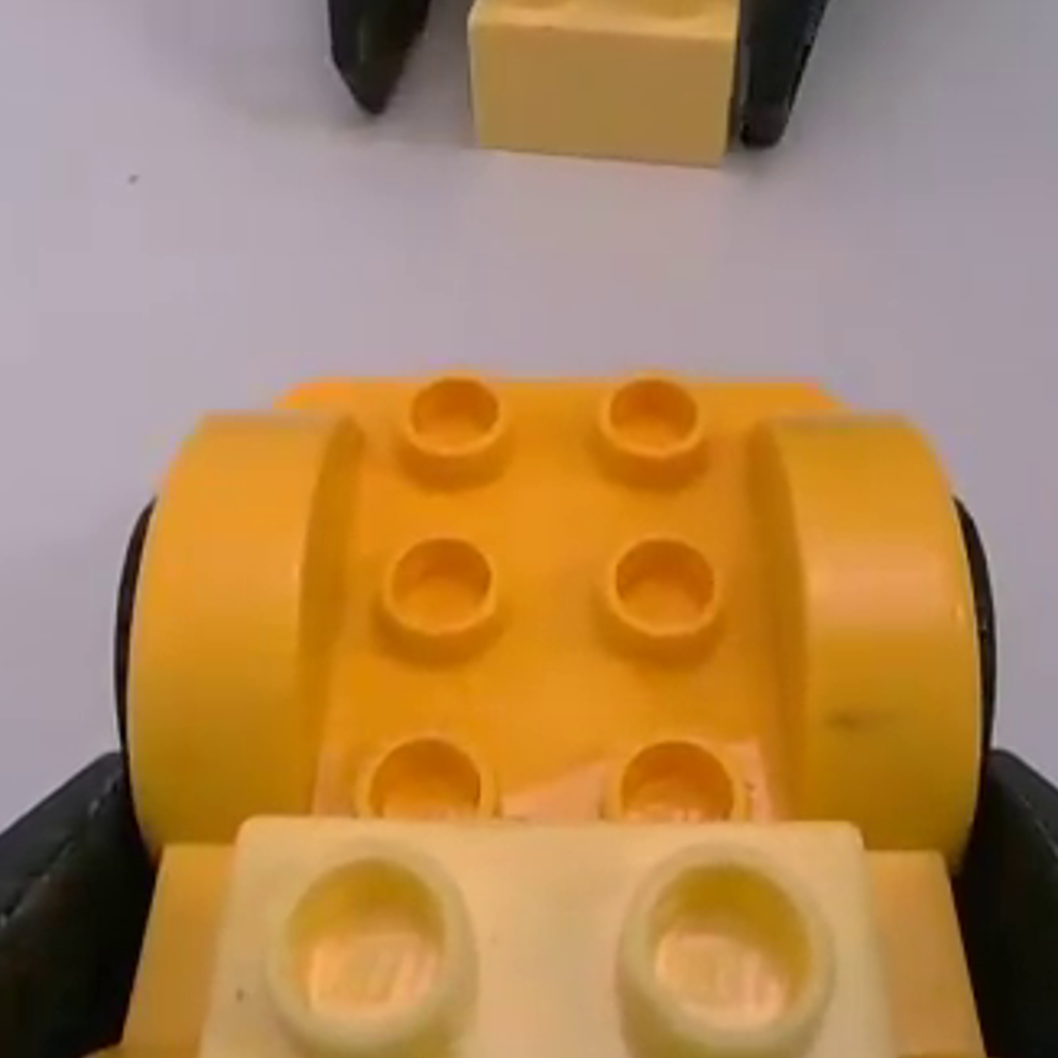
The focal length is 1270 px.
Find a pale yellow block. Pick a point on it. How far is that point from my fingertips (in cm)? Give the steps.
Where the fingertips would meet: at (540, 829), depth: about 9.5 cm
Pale yellow block: at (605, 17), depth: about 14.9 cm
Forward = object depth - fingertip depth = 14.9 - 9.5 = 5.4 cm
Right of the fingertips: about 0.8 cm
Down from the fingertips: about -7.6 cm
Total distance = sqrt(forward^2 + right^2 + down^2) = sqrt(5.4^2 + 0.8^2 + (-7.6)^2) = 9.4 cm
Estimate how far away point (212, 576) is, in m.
0.08
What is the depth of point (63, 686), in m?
0.12
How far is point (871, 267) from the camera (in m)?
0.15
